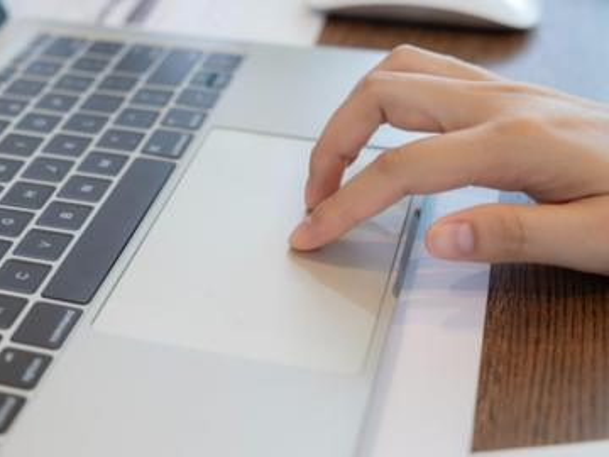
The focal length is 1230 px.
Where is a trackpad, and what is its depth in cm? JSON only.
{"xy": [254, 266], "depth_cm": 41.5}
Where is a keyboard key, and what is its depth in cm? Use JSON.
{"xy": [109, 232], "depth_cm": 43.5}
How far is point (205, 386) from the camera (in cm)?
37.3
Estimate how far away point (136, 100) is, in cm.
51.3
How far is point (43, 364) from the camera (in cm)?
38.4
